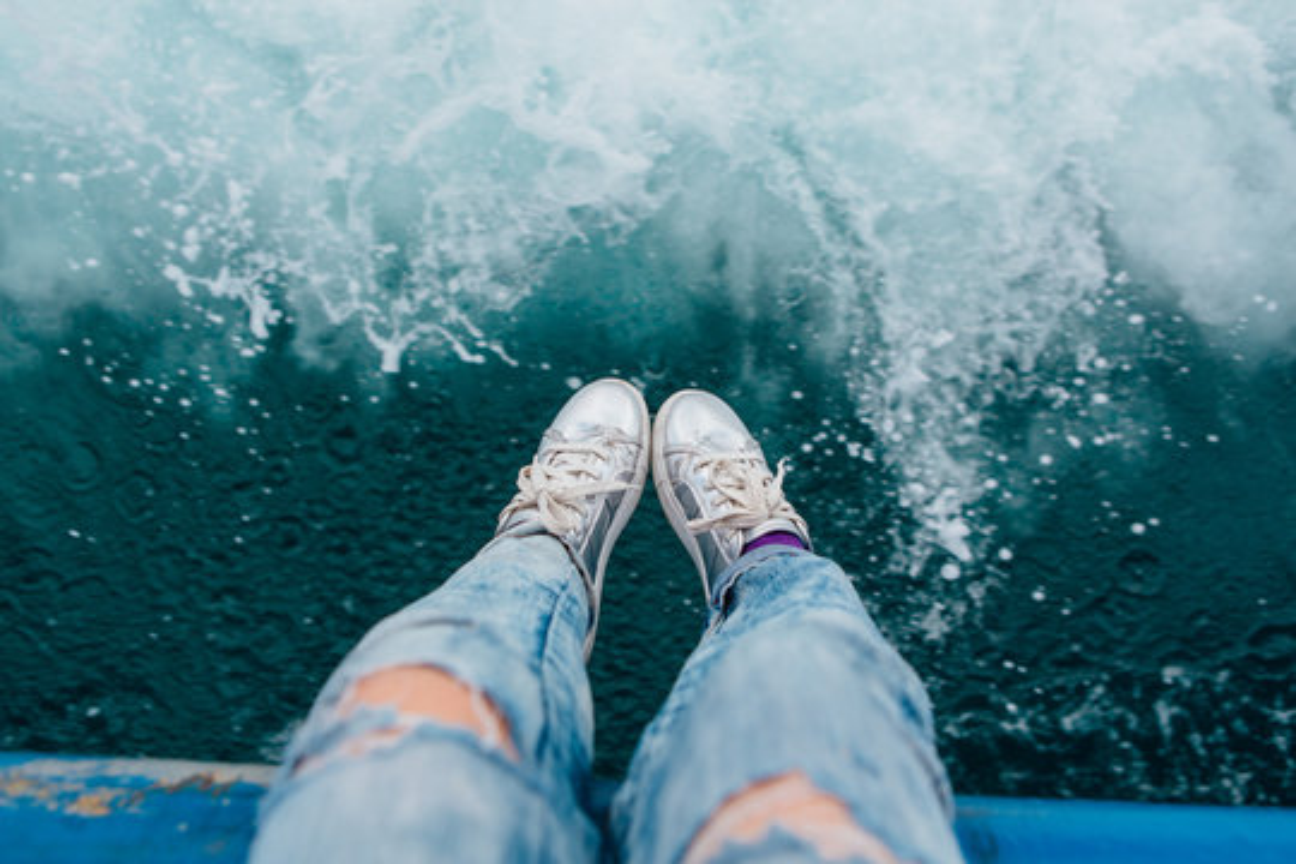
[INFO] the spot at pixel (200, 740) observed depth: 692mm.
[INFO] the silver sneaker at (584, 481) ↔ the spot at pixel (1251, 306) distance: 654mm.
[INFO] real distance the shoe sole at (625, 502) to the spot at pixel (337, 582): 241mm.
